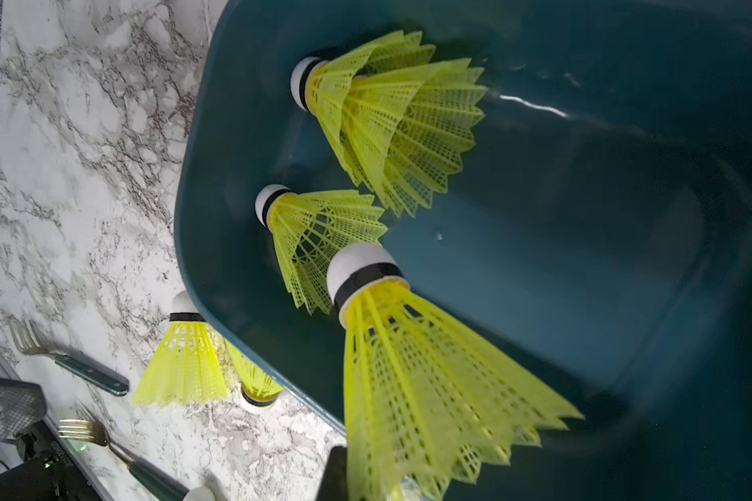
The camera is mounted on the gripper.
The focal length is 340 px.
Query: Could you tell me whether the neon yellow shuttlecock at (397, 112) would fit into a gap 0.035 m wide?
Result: No.
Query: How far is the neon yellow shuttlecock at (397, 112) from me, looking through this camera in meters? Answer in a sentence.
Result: I'd say 0.13 m.
